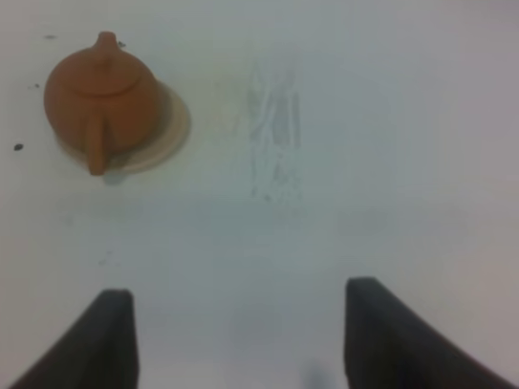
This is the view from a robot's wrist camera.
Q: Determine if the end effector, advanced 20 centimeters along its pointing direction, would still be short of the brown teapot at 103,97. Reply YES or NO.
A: YES.
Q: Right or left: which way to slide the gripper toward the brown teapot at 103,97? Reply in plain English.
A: The side of the gripper that the brown teapot at 103,97 is on is the left.
